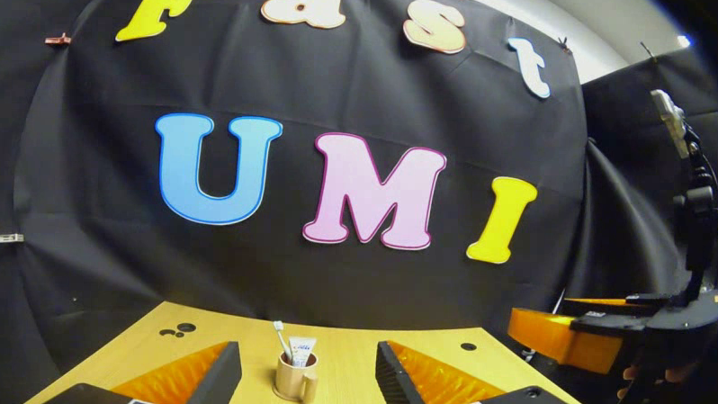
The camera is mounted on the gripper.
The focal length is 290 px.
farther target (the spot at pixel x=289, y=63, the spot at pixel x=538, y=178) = the spot at pixel x=538, y=178
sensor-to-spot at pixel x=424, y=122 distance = 74 centimeters
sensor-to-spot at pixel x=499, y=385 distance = 49 centimeters
